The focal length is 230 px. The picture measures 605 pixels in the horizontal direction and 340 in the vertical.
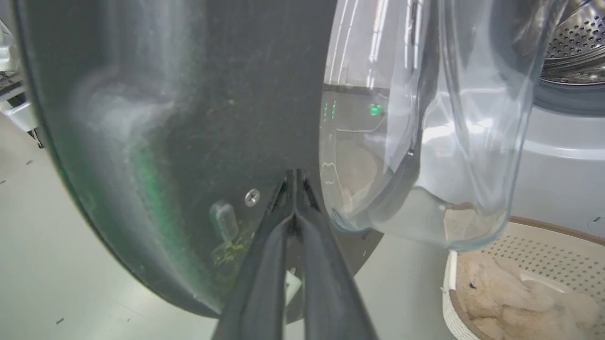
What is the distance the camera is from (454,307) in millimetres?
336

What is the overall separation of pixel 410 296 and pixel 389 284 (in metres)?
0.05

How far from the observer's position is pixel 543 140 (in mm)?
398

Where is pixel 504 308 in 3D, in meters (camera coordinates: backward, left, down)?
(-0.360, -0.338, 0.237)

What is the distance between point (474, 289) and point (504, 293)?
0.04 meters

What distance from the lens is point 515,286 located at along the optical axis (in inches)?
13.90

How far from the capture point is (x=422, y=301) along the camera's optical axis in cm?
47.9

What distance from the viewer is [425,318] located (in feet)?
1.50

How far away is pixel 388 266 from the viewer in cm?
54.5

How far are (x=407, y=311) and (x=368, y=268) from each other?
0.12m

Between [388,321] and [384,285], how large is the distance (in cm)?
7.2

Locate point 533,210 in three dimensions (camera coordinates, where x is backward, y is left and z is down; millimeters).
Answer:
(-485, -520, 100)

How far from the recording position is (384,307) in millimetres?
488

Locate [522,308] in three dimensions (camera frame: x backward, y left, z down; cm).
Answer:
(-34.2, -35.4, 22.8)

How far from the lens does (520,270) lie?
0.45 metres

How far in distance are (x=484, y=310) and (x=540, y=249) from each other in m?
0.18

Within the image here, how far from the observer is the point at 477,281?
38.4 centimetres
